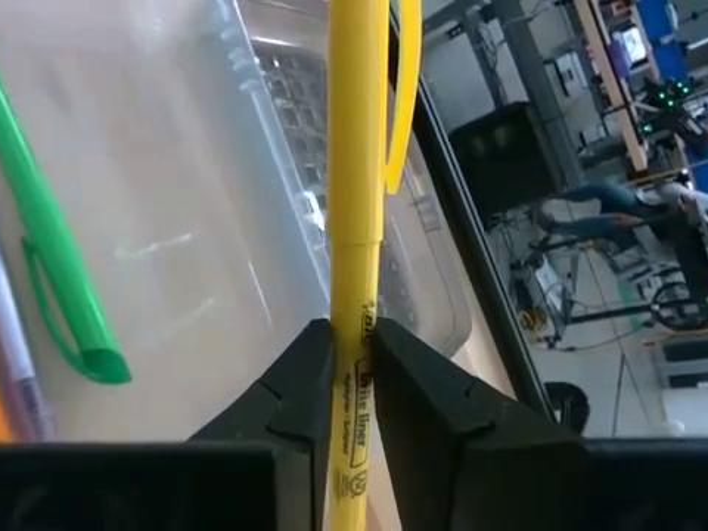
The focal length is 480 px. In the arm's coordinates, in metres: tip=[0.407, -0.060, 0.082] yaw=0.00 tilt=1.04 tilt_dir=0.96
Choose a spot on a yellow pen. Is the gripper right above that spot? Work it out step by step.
Yellow pen: pixel (362, 221)
Going straight down, the gripper lands at: (164, 392)
Offset right in the picture ≈ -0.021 m, after correcting for the viewing angle (in raw pixels, the point is right of the landing spot)
Offset up in the picture ≈ 0.016 m
Picture right, in the arm's axes = (cos(yaw), sin(yaw)) = (cos(0.00), sin(0.00)) = (1.000, 0.000)
Picture up, in the arm's axes = (-sin(yaw), cos(yaw)) = (0.000, 1.000)
Move = offset right * picture right + offset up * picture up = -0.021 * (1.000, 0.000) + 0.016 * (0.000, 1.000) = (-0.021, 0.016) m
Target = tip + move = (0.407, -0.060) + (-0.021, 0.016) = (0.386, -0.044) m
Distance to move = sqrt((-0.021)^2 + 0.016^2) = 0.026 m
Lined up (within 0.02 m)? 0.026 >= 0.02, so no
